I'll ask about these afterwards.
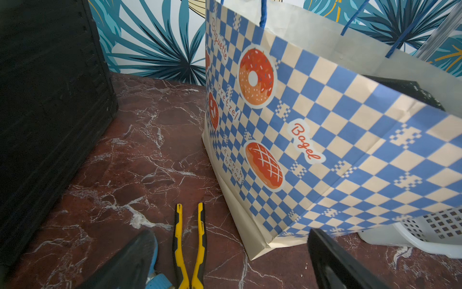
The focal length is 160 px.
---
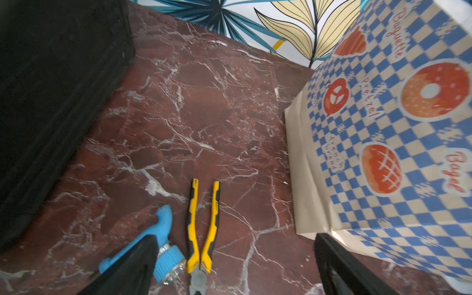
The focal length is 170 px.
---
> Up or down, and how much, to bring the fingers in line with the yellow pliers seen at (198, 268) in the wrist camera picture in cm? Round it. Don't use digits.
Down: sixteen centimetres.
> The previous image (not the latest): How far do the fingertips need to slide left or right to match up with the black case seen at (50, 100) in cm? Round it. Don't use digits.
Left: twenty-four centimetres.
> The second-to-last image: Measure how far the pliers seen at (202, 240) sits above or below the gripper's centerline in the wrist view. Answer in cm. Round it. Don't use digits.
Down: sixteen centimetres.
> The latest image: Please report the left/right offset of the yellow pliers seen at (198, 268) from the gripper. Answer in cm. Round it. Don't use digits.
Left: five centimetres.
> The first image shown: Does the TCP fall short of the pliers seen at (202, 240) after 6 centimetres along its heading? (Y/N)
Y.
